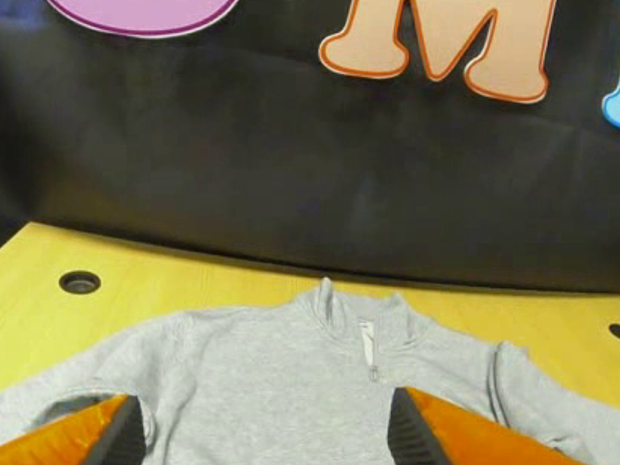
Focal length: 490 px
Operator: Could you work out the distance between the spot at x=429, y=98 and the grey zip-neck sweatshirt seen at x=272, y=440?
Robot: About 47.1 cm, straight-line.
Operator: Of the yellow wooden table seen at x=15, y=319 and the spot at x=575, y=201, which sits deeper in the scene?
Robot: The spot at x=575, y=201 is further.
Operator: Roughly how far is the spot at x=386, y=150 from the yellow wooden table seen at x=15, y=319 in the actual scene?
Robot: It comes to 49.4 cm.
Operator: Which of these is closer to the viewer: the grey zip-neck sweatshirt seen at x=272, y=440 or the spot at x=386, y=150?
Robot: The grey zip-neck sweatshirt seen at x=272, y=440 is in front.
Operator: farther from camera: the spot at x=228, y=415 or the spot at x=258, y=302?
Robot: The spot at x=258, y=302, it's more distant.
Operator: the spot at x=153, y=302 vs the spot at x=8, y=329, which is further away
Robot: The spot at x=153, y=302 is deeper.
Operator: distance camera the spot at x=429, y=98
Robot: I'd estimate 57.2 cm.
